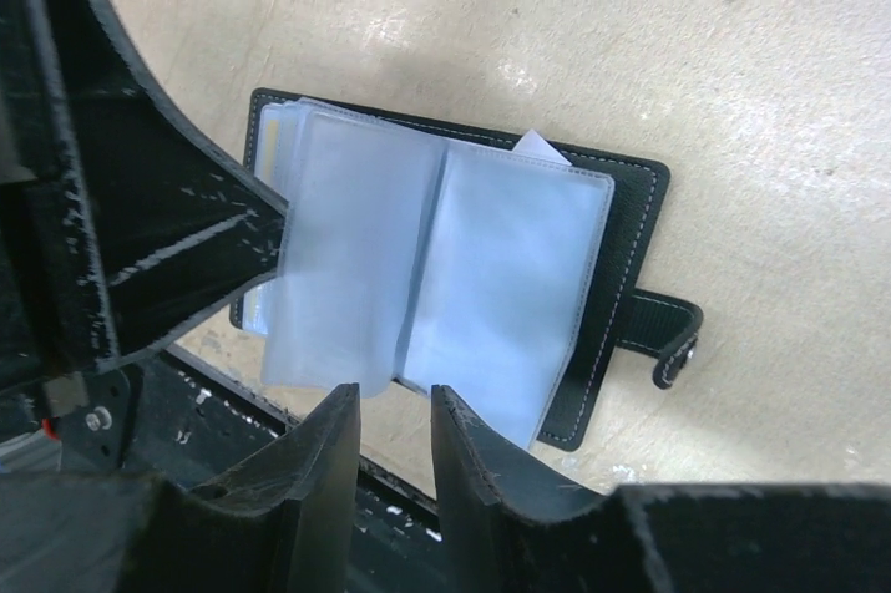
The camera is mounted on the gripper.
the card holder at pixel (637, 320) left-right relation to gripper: Right
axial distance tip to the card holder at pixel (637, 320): 4cm
